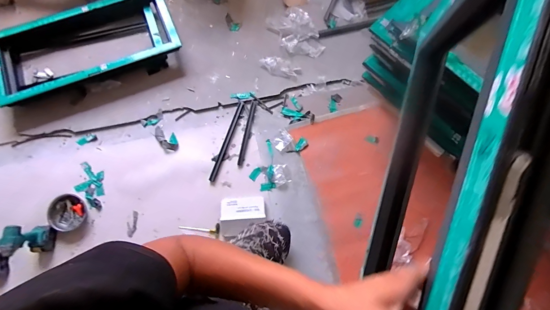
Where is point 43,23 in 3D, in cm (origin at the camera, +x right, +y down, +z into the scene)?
(-131.9, -74.8, 160.8)

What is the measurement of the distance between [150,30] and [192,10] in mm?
312

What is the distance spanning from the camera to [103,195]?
1.49 metres

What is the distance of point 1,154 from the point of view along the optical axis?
1.52 metres

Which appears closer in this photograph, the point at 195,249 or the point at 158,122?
the point at 195,249

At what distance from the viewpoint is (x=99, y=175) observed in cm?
151.6

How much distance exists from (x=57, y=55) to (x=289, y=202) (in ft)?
5.43

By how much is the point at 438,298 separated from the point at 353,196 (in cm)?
127.6

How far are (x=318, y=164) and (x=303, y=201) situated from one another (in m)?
0.22

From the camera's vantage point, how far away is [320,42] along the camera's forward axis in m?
1.79

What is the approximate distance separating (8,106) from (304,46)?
1.70 m

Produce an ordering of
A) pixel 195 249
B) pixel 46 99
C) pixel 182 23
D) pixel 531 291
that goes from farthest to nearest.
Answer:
pixel 182 23, pixel 46 99, pixel 531 291, pixel 195 249

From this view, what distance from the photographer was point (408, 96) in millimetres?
708

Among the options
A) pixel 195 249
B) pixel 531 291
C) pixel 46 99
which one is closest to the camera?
pixel 195 249

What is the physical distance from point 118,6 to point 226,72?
0.78 meters

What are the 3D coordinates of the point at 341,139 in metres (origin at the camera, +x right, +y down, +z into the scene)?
(0.382, -0.091, 1.634)

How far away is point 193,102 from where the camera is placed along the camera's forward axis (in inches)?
65.47

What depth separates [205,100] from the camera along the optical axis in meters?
1.67

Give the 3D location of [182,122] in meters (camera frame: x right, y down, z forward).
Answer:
(-0.531, -0.185, 1.622)

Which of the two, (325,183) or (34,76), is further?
(34,76)

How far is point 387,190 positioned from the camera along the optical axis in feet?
2.42

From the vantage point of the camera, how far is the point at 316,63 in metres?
1.76
